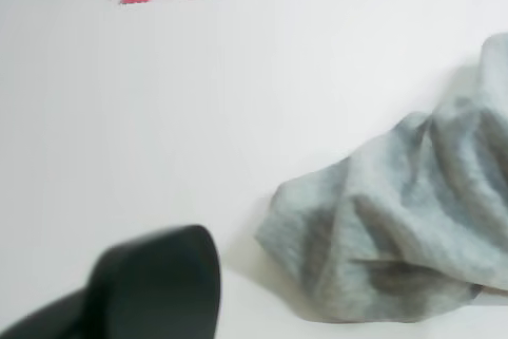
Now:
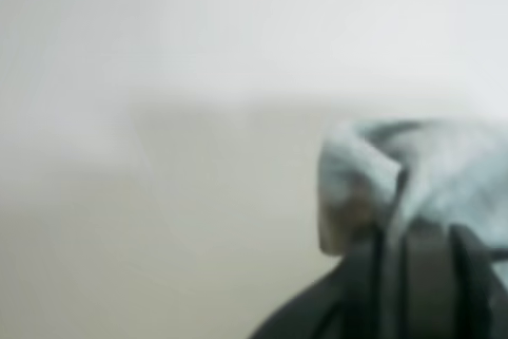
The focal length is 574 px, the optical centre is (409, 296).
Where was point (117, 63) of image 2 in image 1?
[176, 99]
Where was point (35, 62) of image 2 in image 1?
[133, 113]
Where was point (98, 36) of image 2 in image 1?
[165, 91]
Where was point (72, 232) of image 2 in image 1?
[163, 182]
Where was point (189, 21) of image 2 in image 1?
[211, 68]
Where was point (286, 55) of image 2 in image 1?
[265, 65]
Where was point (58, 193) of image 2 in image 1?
[153, 167]
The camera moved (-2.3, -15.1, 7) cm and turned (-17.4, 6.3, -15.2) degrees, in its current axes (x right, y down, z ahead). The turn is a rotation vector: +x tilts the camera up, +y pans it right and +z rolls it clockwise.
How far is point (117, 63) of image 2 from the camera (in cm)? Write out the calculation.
Match in image 1: (176, 99)
Lens distortion: small
Without the rotation = (176, 99) rotated by (17.4, -6.3, 15.2) degrees = (147, -227)
Parallax in y = -227 - 63 = -290 px
Pixels from centre = -227 - 296 = -523 px
Depth = (focal length * move down - pixels from centre * move ahead) / parallax = (574 * (-15.1) - (-523) * 7) / (-290) = (-8667.4 - (-3661)) / (-290) = -5006.4 / (-290) = 17.3 cm
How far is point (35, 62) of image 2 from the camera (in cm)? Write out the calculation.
Match in image 1: (133, 113)
Lens distortion: small
Without the rotation = (133, 113) rotated by (17.4, -6.3, 15.2) degrees = (88, -227)
Parallax in y = -227 - 62 = -289 px
Pixels from centre = -227 - 296 = -523 px
Depth = (focal length * move down - pixels from centre * move ahead) / parallax = (574 * (-15.1) - (-523) * 7) / (-289) = (-8667.4 - (-3661)) / (-289) = -5006.4 / (-289) = 17.3 cm
